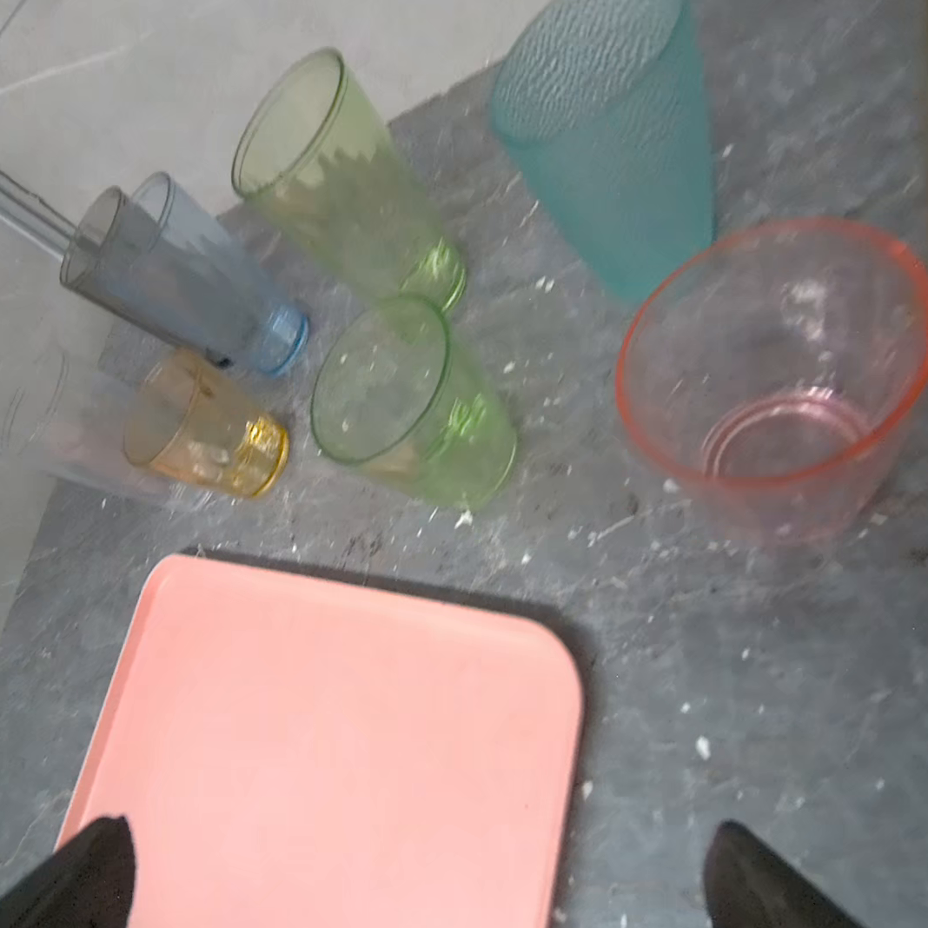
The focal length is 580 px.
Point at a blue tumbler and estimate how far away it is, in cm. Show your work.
Location: (624, 223)
Edge pixels: (510, 156), (708, 134)
Size in the image = sqrt((708 - 510)^2 + (156 - 134)^2) = 199 px
Real size: about 8.0 cm
Distance = focal length * real size / size in the image = 580 * 8.0 / 199 = 23.3 cm
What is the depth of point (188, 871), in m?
0.37
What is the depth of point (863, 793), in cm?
19.8
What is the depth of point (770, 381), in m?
0.25
